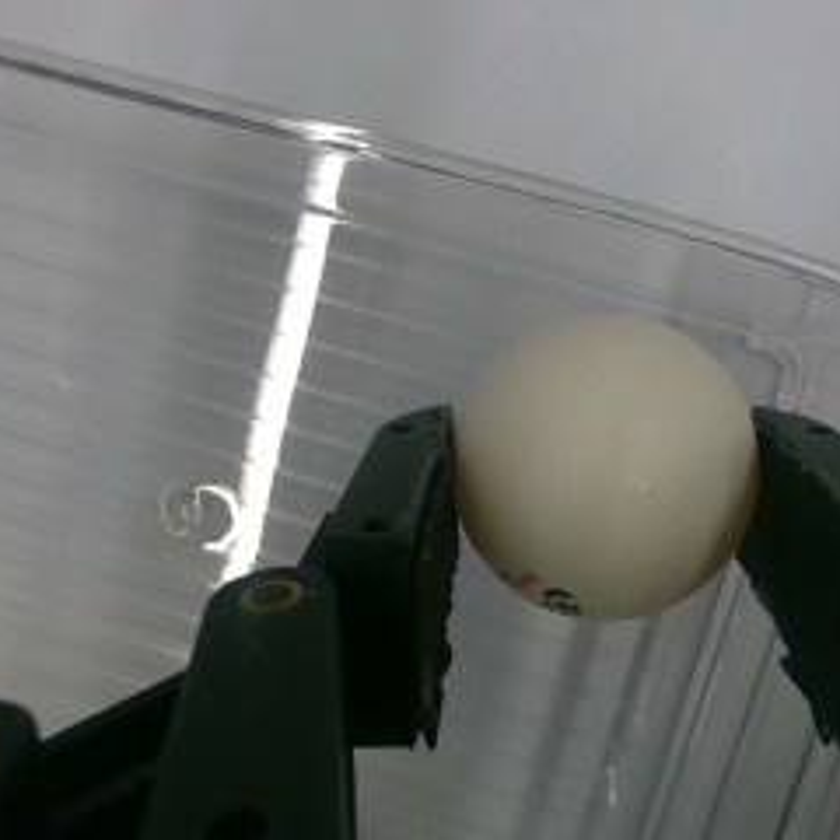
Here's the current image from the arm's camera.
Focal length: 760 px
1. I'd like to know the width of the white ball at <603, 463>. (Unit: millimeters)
Approx. 34 millimeters.
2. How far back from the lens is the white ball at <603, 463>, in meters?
Approx. 0.076 meters.
